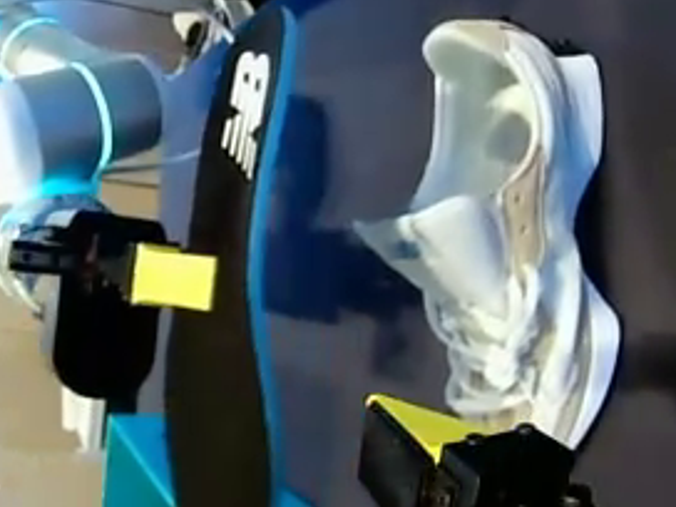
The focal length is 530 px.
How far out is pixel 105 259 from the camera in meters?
0.245

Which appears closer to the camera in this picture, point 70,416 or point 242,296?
point 242,296

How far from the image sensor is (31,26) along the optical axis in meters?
0.493

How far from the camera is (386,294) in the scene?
0.486 metres

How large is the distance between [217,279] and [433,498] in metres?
0.139

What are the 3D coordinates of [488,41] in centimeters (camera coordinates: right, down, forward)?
(9.1, -11.3, 27.1)

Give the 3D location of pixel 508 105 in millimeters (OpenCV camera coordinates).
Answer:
(123, -96, 342)

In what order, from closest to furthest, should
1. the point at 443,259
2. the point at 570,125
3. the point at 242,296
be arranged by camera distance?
the point at 242,296 < the point at 443,259 < the point at 570,125

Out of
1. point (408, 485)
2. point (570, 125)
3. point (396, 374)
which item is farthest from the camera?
point (396, 374)

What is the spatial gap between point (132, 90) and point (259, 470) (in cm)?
35.9

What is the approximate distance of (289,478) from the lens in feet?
1.861

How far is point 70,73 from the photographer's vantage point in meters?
0.388

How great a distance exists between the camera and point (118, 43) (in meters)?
1.932

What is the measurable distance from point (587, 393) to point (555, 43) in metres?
0.236

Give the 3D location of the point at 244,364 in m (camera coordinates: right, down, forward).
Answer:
(-0.032, 0.040, 0.183)

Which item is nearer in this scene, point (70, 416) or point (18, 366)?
point (70, 416)

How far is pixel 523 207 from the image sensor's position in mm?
251

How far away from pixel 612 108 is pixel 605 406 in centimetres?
18.6

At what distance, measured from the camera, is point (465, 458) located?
8.0 centimetres

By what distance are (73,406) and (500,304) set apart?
200.5 centimetres

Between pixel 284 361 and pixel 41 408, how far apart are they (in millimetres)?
2265

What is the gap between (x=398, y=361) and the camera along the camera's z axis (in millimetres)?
463

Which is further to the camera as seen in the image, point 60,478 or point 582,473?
point 60,478
